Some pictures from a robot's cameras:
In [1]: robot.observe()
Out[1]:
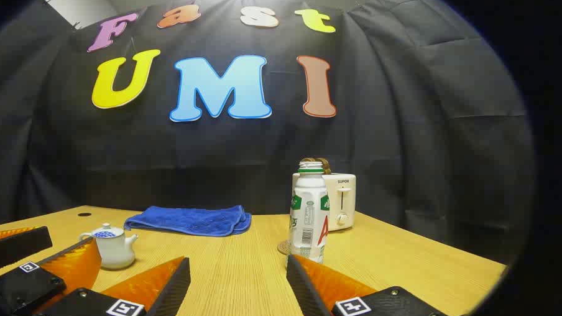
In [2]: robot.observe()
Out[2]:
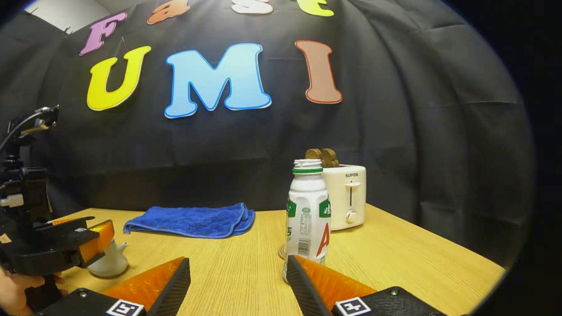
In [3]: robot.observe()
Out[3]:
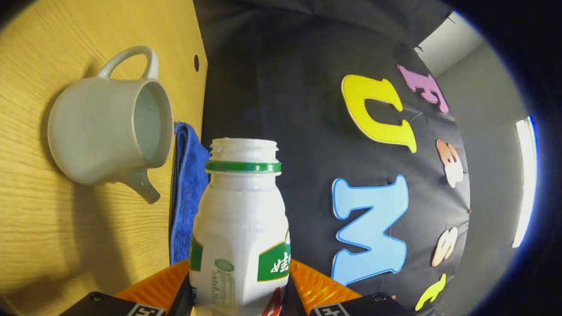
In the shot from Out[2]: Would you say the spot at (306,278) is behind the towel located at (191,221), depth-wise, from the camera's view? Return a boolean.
false

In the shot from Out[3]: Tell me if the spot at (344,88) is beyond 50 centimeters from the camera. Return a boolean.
true

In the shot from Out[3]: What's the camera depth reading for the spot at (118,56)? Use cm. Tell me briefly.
8.8 centimeters or so.

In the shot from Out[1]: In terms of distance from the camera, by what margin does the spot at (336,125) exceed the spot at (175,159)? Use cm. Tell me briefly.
Around 16.9 centimeters deeper.

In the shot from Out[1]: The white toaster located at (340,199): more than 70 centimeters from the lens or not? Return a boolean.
false

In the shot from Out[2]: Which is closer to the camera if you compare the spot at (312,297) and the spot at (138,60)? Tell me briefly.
The spot at (312,297), it seems.

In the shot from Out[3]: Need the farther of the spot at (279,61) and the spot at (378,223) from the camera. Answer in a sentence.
The spot at (279,61) lies farther out.

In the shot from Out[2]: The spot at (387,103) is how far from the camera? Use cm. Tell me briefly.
Somewhere near 69.6 centimeters.

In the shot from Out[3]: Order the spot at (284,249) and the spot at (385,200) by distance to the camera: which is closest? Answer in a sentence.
The closer one is the spot at (284,249).

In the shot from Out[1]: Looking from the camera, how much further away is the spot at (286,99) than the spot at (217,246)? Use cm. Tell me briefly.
About 34.5 centimeters further away.

